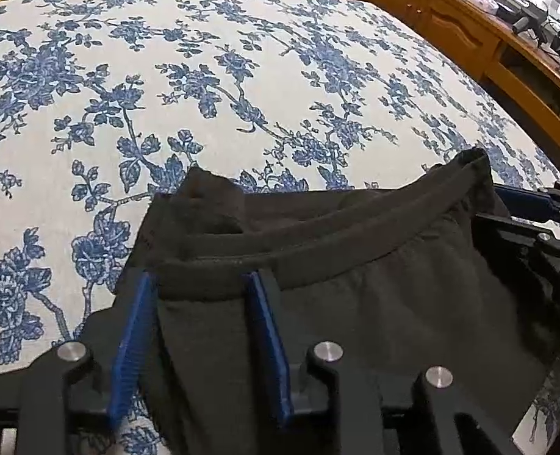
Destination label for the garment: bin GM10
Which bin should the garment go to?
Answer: Bin GM10
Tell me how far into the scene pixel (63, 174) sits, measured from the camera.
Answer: 147 mm.
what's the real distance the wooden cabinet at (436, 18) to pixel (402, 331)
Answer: 1471 mm.
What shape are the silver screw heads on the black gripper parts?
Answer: Round
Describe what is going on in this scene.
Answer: A dark garment lies on a surface covered with a white cloth with a blue floral pattern. Black gripper fingers with blue parts reach in from the bottom and from the right, around the dark fabric. Part of a brown wooden piece of furniture shows in the top right corner.
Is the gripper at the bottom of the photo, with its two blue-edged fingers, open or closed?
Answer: Open, fingers apart
